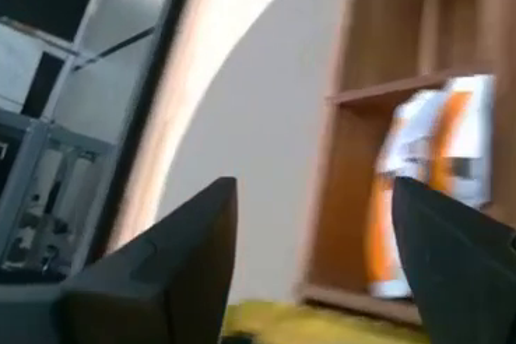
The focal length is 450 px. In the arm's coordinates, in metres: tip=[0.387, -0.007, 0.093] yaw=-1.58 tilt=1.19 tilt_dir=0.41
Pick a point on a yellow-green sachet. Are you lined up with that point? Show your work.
Yellow-green sachet: pixel (306, 334)
Where the gripper would land if lowered vertically: (495, 290)
Gap right in the image ≈ -0.042 m
Gap up in the image ≈ -0.017 m
Image right, in the arm's axes = (cos(yaw), sin(yaw)) = (cos(-1.58), sin(-1.58)) = (-0.009, -1.000)
Image up, in the arm's axes = (-sin(yaw), cos(yaw)) = (1.000, -0.009)
Move = gap right × image right + gap up × image up = -0.042 × (-0.009, -1.000) + (-0.017) × (1.000, -0.009) = (-0.017, 0.042) m
New position = tip + move = (0.387, -0.007) + (-0.017, 0.042) = (0.370, 0.035) m
Length of the move = √((-0.017)² + 0.042²) = 0.045 m
Lined up (within 0.02 m)? 0.045 ≥ 0.02, so no
